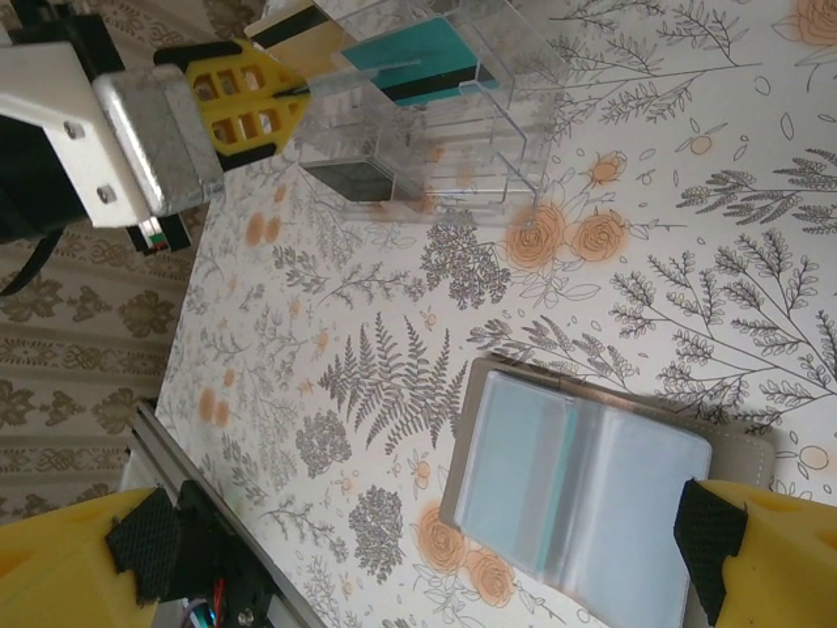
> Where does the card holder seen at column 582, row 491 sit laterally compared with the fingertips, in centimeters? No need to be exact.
8cm right
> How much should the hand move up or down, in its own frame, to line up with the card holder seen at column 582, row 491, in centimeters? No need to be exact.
11cm down
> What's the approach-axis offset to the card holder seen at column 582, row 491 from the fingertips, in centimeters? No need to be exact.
12cm
